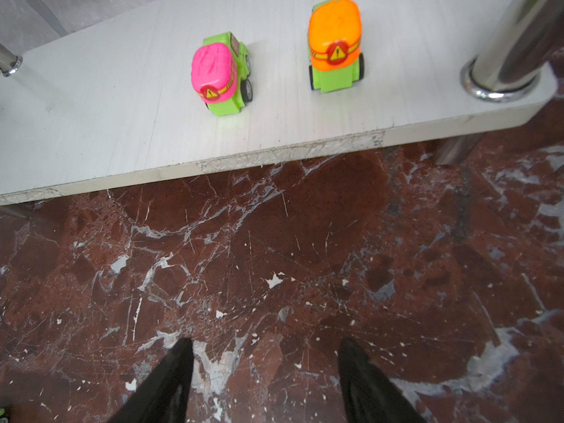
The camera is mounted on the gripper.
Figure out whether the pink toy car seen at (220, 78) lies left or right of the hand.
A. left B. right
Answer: A.
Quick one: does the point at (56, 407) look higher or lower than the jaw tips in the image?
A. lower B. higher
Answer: A.
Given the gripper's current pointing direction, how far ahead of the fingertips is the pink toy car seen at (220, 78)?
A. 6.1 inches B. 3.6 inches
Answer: B.
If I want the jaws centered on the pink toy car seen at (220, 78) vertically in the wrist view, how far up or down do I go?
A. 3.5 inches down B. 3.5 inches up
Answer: B.
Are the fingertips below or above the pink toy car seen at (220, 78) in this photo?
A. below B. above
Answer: A.
